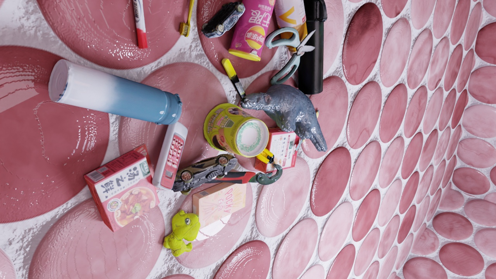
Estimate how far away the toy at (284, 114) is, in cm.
89.4
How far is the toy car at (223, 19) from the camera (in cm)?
70.8
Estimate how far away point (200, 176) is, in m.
0.75
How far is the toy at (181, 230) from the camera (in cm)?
80.5
